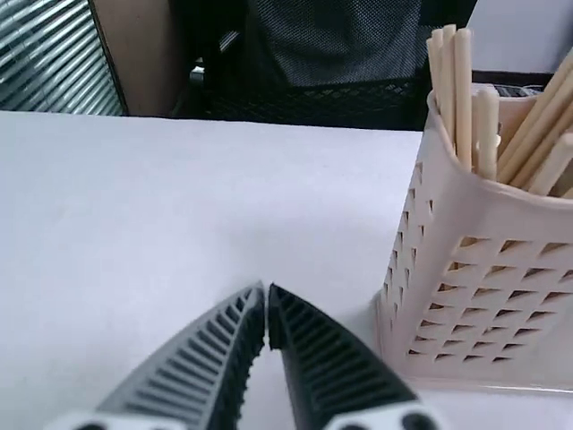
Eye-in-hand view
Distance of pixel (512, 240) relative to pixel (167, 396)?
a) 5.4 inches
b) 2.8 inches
a
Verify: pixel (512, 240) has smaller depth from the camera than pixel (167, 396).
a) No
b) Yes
a
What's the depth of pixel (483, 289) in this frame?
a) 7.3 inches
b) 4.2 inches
a
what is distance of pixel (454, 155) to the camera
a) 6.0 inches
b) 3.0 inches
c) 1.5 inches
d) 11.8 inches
a
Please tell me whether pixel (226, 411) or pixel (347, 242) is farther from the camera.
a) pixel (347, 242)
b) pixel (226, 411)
a
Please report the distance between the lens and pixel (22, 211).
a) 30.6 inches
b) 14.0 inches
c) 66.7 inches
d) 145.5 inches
b
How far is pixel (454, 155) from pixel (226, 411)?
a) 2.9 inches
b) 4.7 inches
b
